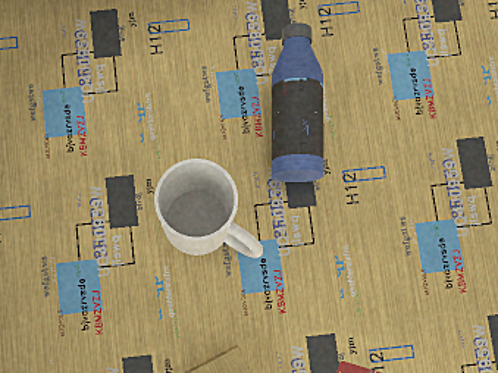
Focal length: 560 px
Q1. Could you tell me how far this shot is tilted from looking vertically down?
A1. 14 degrees

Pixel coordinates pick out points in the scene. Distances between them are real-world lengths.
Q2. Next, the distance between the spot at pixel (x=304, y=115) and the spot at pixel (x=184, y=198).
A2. 14.3 centimetres

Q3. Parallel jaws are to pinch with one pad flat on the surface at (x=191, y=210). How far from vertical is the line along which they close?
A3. 0 degrees

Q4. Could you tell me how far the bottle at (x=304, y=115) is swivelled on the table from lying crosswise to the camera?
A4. 90 degrees

